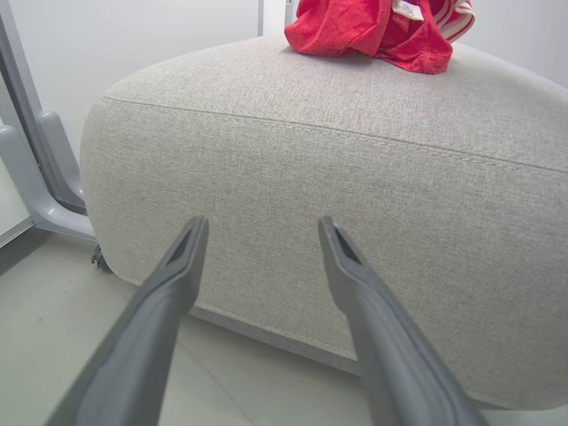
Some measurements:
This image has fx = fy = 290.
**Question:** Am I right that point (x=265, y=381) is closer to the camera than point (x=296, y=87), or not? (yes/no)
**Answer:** No.

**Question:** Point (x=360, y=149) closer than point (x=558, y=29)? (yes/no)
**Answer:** Yes.

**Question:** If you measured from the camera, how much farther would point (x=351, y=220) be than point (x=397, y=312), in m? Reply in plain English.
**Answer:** The gap is 0.148 m.

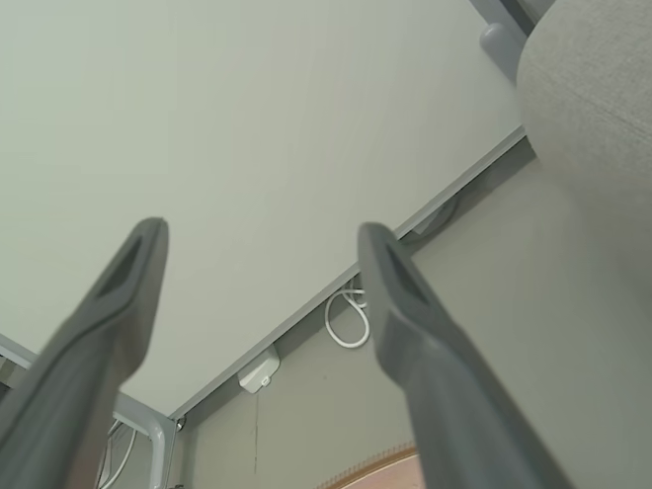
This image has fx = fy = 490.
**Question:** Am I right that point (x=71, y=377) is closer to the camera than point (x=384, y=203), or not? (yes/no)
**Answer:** Yes.

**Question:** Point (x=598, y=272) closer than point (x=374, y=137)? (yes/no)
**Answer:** Yes.

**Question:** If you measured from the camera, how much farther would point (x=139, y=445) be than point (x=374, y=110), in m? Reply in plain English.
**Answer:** The gap is 0.496 m.

